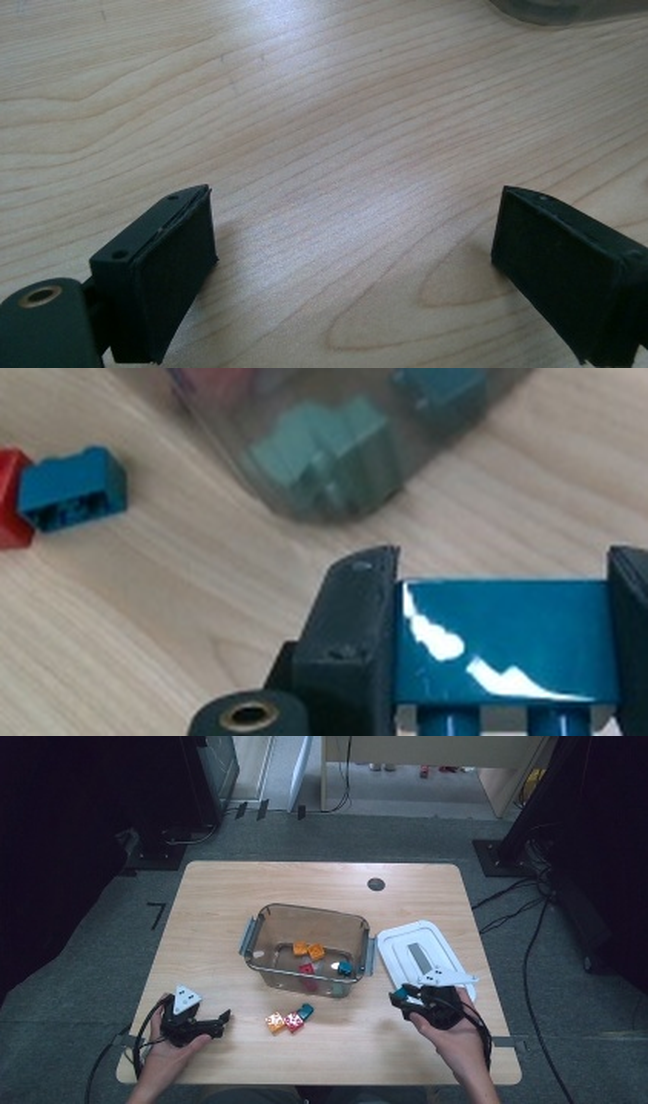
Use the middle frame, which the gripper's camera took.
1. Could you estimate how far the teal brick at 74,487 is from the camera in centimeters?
Close to 25.6 cm.
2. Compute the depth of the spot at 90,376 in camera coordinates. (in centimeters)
It's 30.9 cm away.
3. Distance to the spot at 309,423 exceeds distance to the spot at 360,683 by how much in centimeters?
The spot at 309,423 is farther by 11.4 cm.
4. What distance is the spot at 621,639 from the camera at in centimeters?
8.8 cm, roughly.
